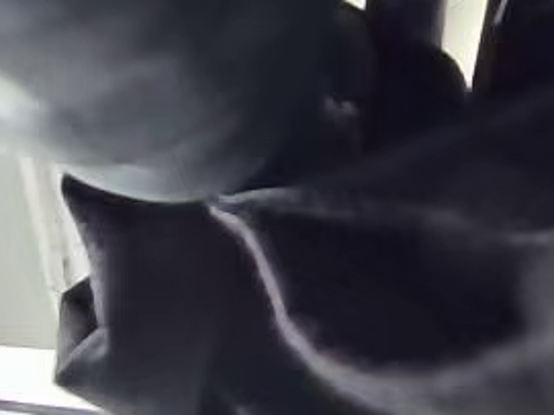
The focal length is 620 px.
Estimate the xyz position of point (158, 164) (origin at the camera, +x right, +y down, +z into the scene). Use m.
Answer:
(-0.016, -0.006, 0.085)

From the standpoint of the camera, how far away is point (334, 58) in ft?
0.277

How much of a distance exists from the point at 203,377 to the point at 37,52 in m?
0.054

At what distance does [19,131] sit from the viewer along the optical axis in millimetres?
78

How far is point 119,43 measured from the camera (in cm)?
6.8

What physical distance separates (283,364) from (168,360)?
18 millimetres

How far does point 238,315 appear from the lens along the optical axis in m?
0.097

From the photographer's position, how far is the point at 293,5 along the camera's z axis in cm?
7.2

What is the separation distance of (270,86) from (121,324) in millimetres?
44

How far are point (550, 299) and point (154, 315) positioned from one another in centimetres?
5.8

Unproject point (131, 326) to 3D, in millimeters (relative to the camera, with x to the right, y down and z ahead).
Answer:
(-22, 18, 98)

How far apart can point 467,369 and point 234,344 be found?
0.116 ft

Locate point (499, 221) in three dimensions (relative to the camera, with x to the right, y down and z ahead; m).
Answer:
(0.032, 0.002, 0.085)

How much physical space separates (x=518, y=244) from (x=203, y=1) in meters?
0.053

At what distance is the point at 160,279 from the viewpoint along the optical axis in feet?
0.324

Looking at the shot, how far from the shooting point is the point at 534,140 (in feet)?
0.283

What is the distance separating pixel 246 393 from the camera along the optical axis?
0.097 m

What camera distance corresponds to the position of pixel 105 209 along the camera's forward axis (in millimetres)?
100
